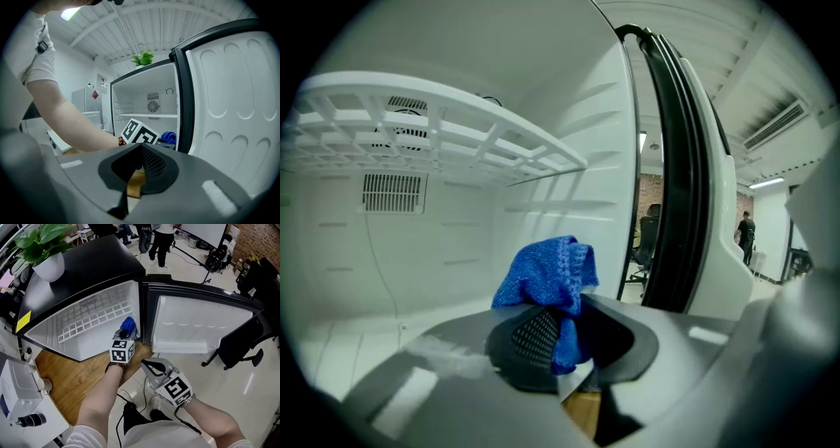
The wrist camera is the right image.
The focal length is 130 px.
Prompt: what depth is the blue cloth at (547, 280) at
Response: 82 mm

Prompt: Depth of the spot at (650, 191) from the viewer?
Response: 3158 mm

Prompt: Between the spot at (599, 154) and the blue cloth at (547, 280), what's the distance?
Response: 103 mm

